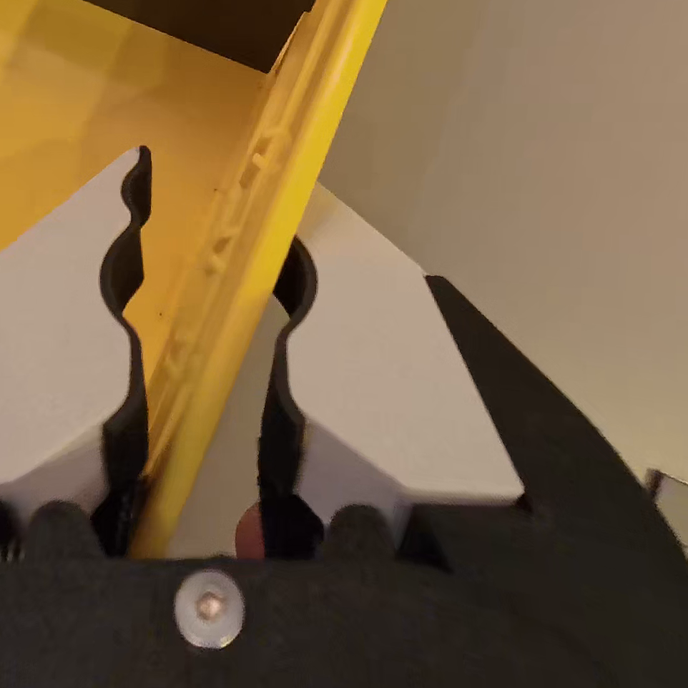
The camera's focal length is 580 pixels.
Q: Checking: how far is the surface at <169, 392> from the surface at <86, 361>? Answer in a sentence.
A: The distance from the surface at <169, 392> to the surface at <86, 361> is 3.9 cm.
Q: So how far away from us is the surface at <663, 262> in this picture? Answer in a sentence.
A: Seen from the camera, the surface at <663, 262> lies at a depth of 22.7 cm.
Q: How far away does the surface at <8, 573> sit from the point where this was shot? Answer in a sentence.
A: From the viewpoint of this photo, the surface at <8, 573> is 5.2 cm away.
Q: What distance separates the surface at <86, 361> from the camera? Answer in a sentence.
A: Measured from the camera, the surface at <86, 361> is 7.4 cm away.
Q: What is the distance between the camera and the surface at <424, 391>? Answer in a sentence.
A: The z-distance from the camera to the surface at <424, 391> is 8.2 cm.
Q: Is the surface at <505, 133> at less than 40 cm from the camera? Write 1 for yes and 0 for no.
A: 1
